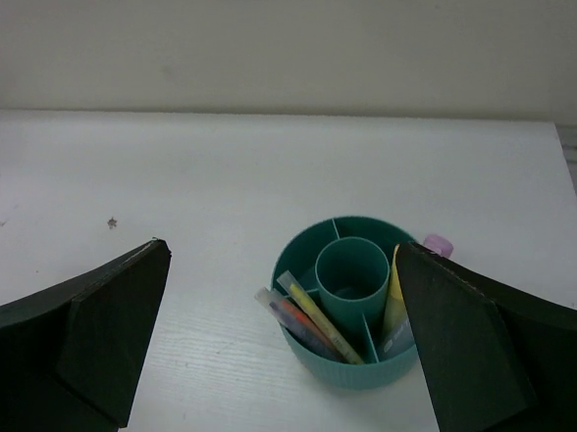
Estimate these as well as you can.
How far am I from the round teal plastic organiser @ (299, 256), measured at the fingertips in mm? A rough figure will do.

250

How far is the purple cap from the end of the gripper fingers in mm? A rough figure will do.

213

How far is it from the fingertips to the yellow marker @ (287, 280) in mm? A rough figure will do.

195

